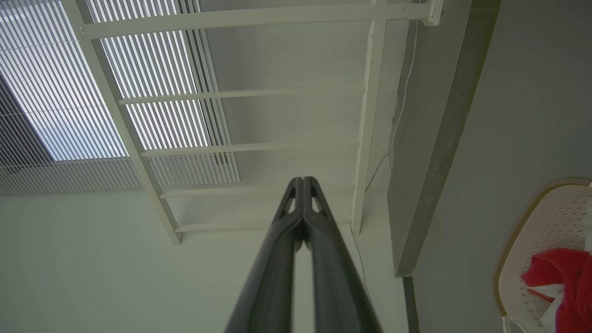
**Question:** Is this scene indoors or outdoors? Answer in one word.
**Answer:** indoors

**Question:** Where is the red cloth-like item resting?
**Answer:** in a basket

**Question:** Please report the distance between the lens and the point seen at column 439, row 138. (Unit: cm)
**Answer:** roughly 63.9 cm

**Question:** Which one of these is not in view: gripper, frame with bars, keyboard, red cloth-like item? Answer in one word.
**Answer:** keyboard

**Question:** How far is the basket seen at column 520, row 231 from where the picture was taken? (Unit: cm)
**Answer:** roughly 33.6 cm

